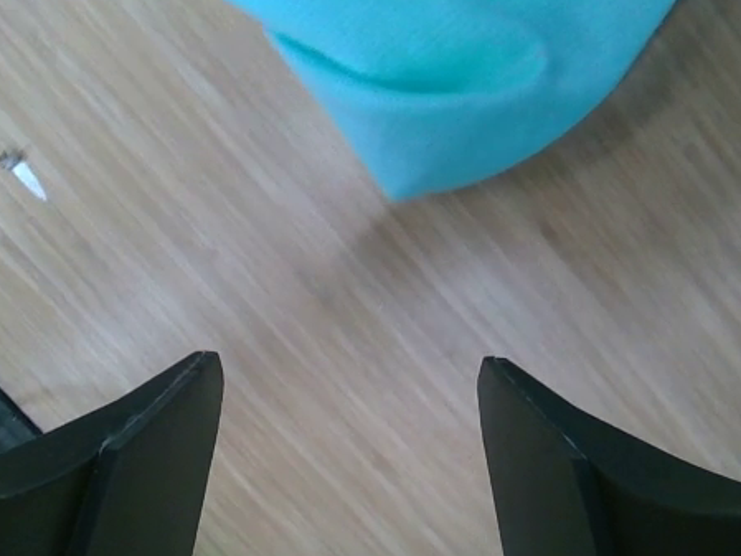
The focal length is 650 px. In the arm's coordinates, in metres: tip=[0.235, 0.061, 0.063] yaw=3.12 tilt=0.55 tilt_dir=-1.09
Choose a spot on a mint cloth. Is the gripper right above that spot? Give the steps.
Mint cloth: at (456, 30)
Spot straight below the gripper: (400, 285)
Gap right in the picture ≈ 0.017 m
Gap up in the picture ≈ 0.073 m
Picture right, in the arm's axes = (cos(yaw), sin(yaw)) = (cos(3.12), sin(3.12)) = (-1.000, 0.022)
Picture up, in the arm's axes = (-sin(yaw), cos(yaw)) = (-0.022, -1.000)
Move = gap right × picture right + gap up × picture up = 0.017 × (-1.000, 0.022) + 0.073 × (-0.022, -1.000) = (-0.019, -0.073) m
Goal = tip + move = (0.235, 0.061) + (-0.019, -0.073) = (0.216, -0.012) m
Distance to move = √((-0.019)² + (-0.073)²) = 0.075 m
Lined up (within 0.02 m)? 0.075 ≥ 0.02, so no
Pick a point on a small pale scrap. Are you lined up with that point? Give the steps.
Small pale scrap: at (12, 159)
Spot straight below the gripper: (400, 285)
Gap right in the picture ≈ -0.141 m
Gap up in the picture ≈ 0.031 m
Picture right, in the arm's axes = (cos(yaw), sin(yaw)) = (cos(3.12), sin(3.12)) = (-1.000, 0.022)
Picture up, in the arm's axes = (-sin(yaw), cos(yaw)) = (-0.022, -1.000)
Move = gap right × picture right + gap up × picture up = -0.141 × (-1.000, 0.022) + 0.031 × (-0.022, -1.000) = (0.140, -0.034) m
Goal = tip + move = (0.235, 0.061) + (0.140, -0.034) = (0.375, 0.027) m
Distance to move = √(0.140² + (-0.034)²) = 0.144 m
Lined up (within 0.02 m)? 0.144 ≥ 0.02, so no
